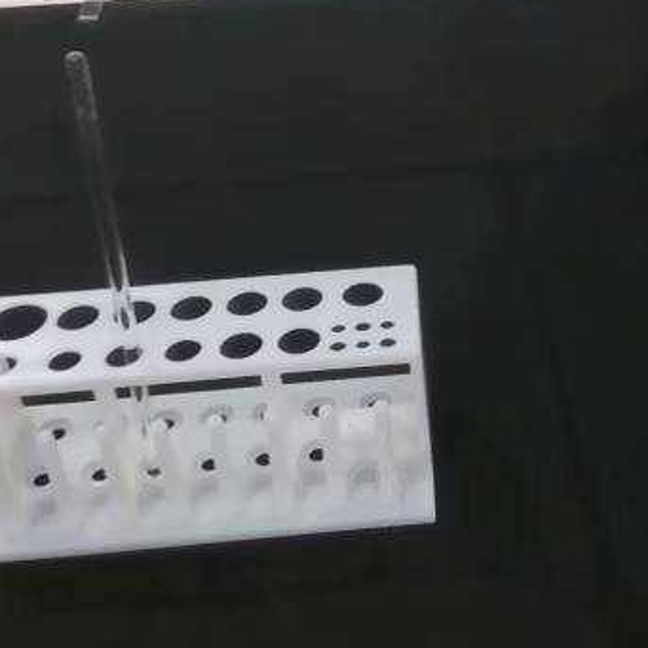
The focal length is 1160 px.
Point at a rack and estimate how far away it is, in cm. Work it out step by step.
Location: (198, 411)
Edges: (175, 284), (199, 543)
Size in pixels = sqrt((199 - 175)**2 + (543 - 284)**2) = 260 px
Physical size ~ 13.3 cm
Distance = focal length * physical size / size in pixels = 1160 * 13.3 / 260 = 59.3 cm
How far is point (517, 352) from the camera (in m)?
0.697
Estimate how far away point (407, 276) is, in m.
0.621
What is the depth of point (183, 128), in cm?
92.0
